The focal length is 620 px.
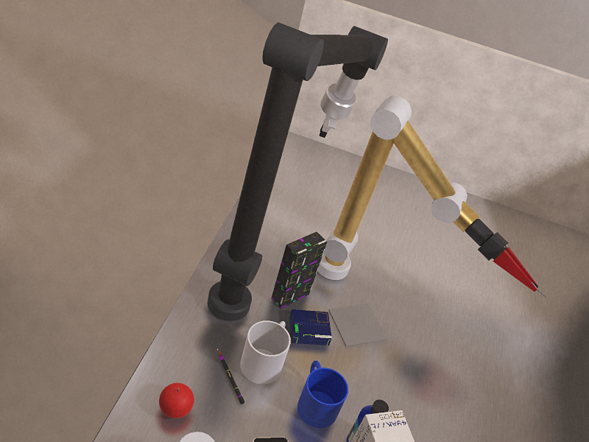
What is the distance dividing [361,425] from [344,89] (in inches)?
30.62

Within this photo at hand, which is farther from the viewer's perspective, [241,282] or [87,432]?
[87,432]

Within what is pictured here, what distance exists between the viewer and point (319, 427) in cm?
123.4

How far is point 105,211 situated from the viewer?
9.099 ft

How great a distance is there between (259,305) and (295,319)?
0.098 m

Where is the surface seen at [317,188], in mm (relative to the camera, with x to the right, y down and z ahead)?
(68, -96, 1812)

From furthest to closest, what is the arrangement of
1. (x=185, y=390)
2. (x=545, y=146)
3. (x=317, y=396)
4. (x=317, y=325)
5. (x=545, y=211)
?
(x=545, y=211) > (x=545, y=146) > (x=317, y=325) > (x=317, y=396) > (x=185, y=390)

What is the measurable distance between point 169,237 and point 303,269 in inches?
57.64

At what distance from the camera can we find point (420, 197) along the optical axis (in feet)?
6.191

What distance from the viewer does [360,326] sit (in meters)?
1.449

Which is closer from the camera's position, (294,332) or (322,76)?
(294,332)

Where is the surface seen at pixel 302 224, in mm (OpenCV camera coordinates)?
(23, 9, 1680)

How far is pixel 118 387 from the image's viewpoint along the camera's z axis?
2.149 m

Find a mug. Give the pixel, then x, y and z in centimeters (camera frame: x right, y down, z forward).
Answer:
[324,391], at (6.2, 35.5, 128.9)

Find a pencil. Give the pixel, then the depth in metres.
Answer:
[230,378], 1.267 metres

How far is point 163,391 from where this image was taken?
3.828 feet

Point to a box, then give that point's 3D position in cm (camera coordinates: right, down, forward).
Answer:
(298,269), at (0.9, 10.7, 137.1)

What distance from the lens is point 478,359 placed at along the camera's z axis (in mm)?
1457

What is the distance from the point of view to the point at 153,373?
124.8 centimetres

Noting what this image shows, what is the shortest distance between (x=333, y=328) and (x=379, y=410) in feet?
1.054
